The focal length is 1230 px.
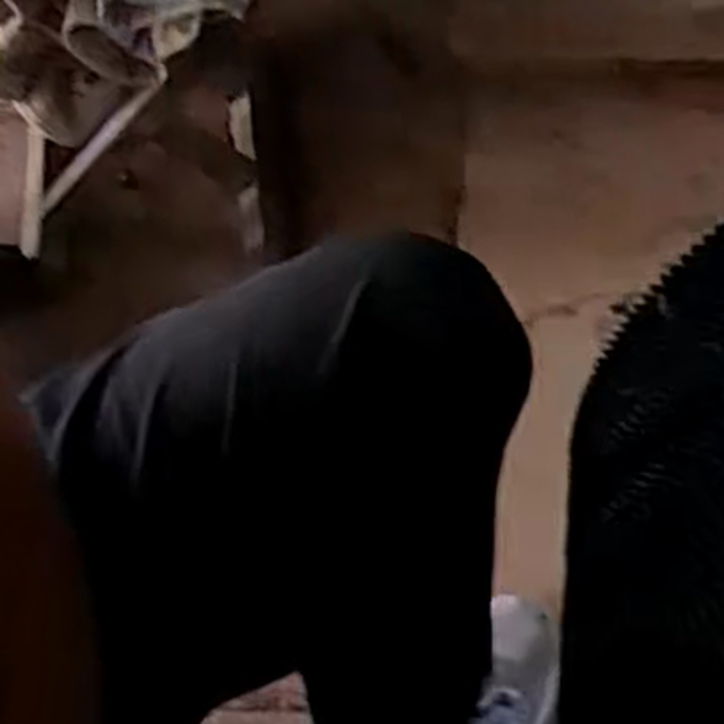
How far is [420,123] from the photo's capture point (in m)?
1.372

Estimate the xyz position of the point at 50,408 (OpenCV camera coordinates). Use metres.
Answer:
(-0.149, 0.022, 0.589)

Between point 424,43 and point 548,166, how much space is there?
0.192 meters

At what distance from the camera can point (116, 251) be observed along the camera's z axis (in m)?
1.156

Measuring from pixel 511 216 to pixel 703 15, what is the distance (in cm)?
33.8

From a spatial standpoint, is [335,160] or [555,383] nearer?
[555,383]

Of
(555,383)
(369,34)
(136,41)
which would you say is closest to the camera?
(136,41)

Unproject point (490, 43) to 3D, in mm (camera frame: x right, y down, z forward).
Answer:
(132, -327, 1250)

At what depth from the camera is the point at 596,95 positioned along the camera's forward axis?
3.991ft

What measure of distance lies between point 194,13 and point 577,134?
1.668 ft

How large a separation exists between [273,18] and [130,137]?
1.443 ft

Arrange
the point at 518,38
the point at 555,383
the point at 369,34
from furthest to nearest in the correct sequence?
1. the point at 369,34
2. the point at 518,38
3. the point at 555,383

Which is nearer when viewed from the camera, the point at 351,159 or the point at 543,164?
the point at 543,164

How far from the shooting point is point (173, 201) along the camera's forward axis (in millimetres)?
1153

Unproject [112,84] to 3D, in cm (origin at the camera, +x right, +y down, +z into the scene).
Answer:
(-18.9, -21.0, 91.9)

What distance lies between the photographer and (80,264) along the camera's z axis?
1.162 metres

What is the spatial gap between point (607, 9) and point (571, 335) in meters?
0.306

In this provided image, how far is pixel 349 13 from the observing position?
137.8 centimetres

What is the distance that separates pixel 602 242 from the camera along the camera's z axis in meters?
1.300

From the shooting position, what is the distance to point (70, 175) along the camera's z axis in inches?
44.36

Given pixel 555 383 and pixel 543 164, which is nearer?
pixel 555 383

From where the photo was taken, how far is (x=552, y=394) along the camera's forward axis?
1.086 meters

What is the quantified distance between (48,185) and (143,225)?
0.311ft
